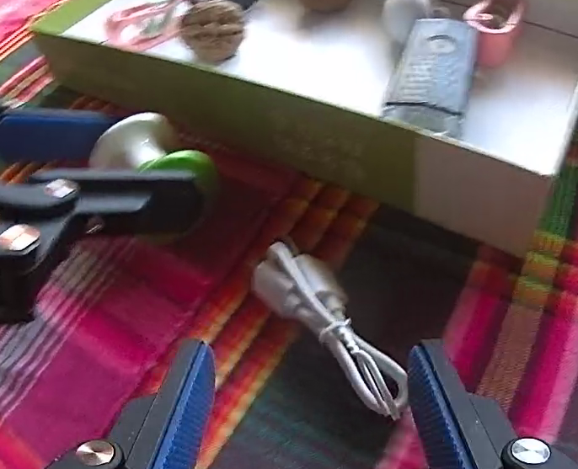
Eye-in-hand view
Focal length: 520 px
[request] I'd like the distance from the camera to the spot at pixel column 74, row 289. (in centimetres)
[reply] 16.3
[request] how far apart the spot at pixel column 545, row 397 and the spot at pixel column 364, row 151
(in centimetres)
[reply] 8.6
[request] camera to the spot at pixel column 545, row 397 distance pls
(in centimetres)
[reply] 11.9
[request] How far off is the spot at pixel column 437, row 420 from whoever took this picture? (in centimetres)
[reply] 9.1
[request] Measure the spot at pixel column 56, row 395 to the spot at pixel column 74, row 289, straight line. (in centimetres)
[reply] 3.8
[request] In this picture, how far from the camera is the spot at pixel column 395, row 434? (in centimetres)
[reply] 12.0
[request] Along the viewing direction, how far away is the spot at pixel column 364, row 151? (in centimetres)
[reply] 15.0
